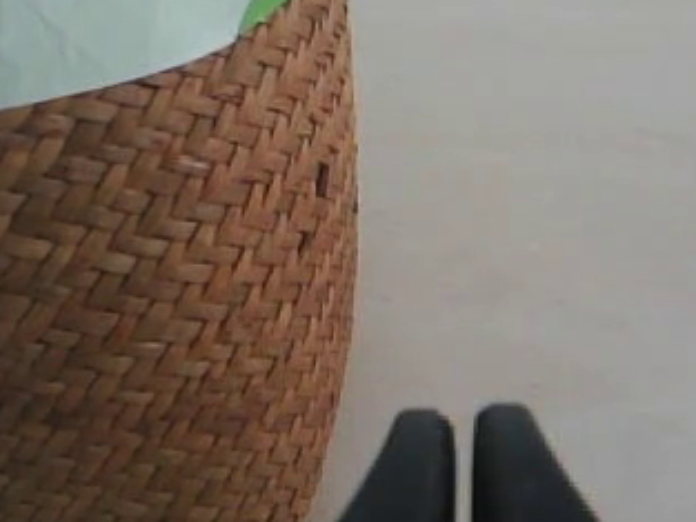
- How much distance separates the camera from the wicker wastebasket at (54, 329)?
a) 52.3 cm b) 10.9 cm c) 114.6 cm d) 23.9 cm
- d
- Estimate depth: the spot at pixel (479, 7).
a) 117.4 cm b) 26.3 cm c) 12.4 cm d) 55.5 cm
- d
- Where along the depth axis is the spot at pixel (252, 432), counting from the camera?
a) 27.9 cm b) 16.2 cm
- a
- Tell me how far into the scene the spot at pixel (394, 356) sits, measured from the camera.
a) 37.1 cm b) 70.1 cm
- a
